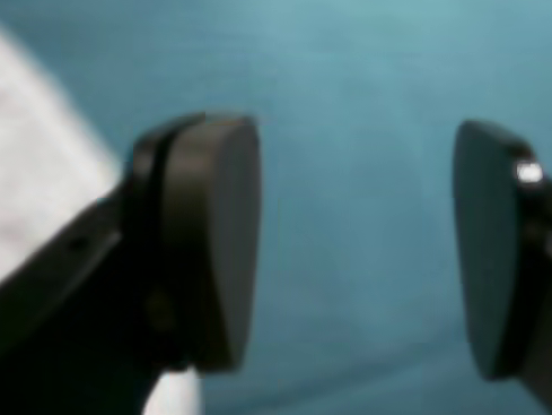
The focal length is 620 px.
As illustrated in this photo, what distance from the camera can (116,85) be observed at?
12.02 inches

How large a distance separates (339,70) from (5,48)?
163 mm

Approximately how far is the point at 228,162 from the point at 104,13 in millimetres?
257

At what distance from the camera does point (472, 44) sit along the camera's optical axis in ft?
1.031

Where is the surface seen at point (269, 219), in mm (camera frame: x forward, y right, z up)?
(277, -2, -5)

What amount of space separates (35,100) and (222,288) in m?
0.241

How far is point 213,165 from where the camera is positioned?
0.293ft

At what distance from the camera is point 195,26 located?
31.9 cm

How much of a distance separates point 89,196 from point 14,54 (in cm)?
8.7

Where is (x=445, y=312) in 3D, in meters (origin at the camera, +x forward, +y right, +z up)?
(0.260, 0.073, -0.045)

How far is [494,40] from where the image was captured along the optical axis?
31.5 cm

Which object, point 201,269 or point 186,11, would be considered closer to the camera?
point 201,269

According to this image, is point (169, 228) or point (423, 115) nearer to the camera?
point (169, 228)

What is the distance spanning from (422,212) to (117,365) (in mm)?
210

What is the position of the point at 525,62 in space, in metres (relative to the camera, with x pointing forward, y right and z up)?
(0.310, 0.132, 0.076)

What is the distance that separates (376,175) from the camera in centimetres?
28.5

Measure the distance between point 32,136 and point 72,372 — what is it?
240 mm

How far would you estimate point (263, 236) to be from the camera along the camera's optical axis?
27.4cm

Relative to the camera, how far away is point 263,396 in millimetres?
248

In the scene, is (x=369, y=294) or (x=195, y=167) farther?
(x=369, y=294)

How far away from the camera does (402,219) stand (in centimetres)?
27.6
